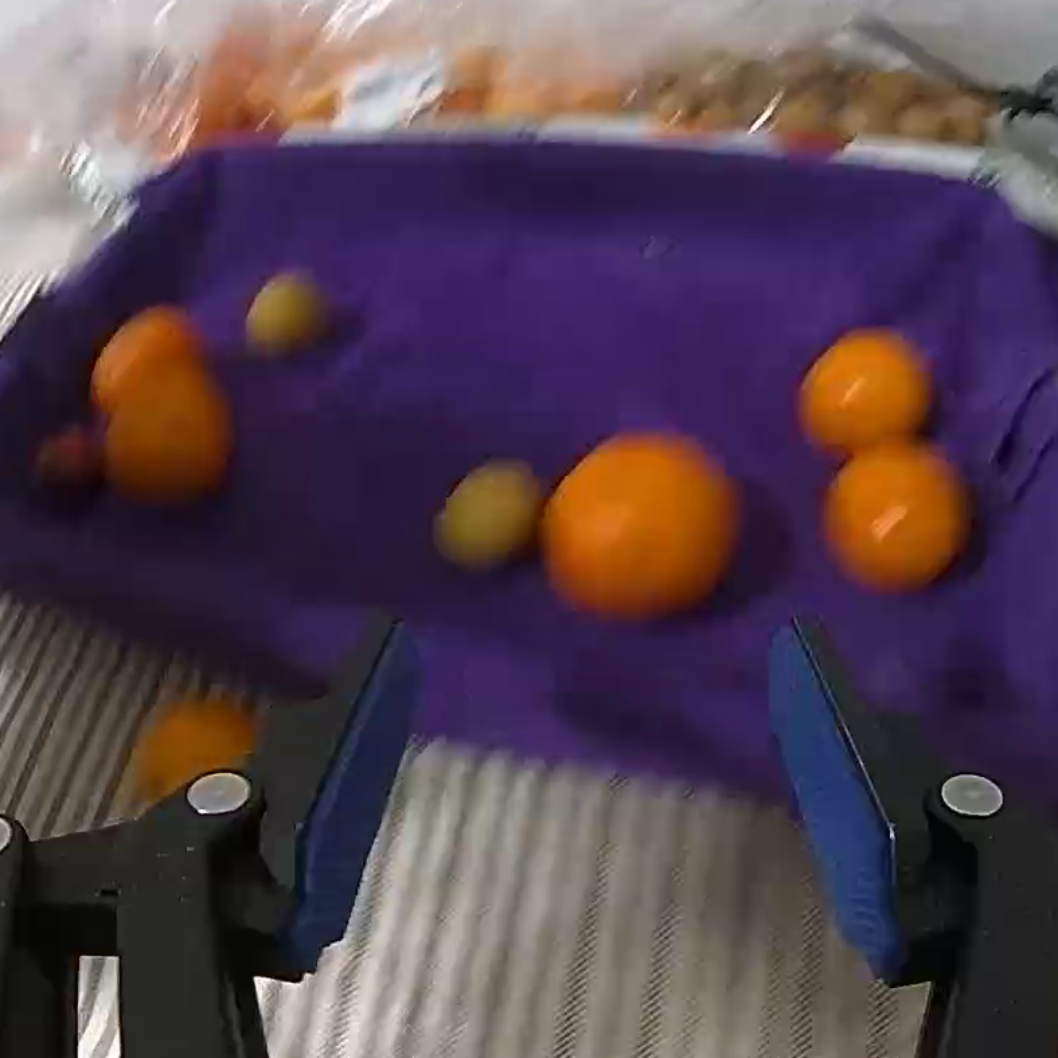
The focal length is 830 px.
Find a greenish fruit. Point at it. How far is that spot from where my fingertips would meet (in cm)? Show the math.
Where the fingertips would meet: at (597, 651), depth ≈ 12.9 cm
Greenish fruit: at (490, 511), depth ≈ 19.8 cm
Forward = object depth - fingertip depth = 19.8 - 12.9 = 6.9 cm
Right of the fingertips ≈ -2.5 cm
Down from the fingertips ≈ -1.5 cm
Total distance = √(forward² + right² + down²) = √(6.9² + (-2.5)² + (-1.5)²) = 7.5 cm
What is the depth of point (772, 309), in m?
0.261
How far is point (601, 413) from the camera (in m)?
0.241
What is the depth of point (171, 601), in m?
0.171
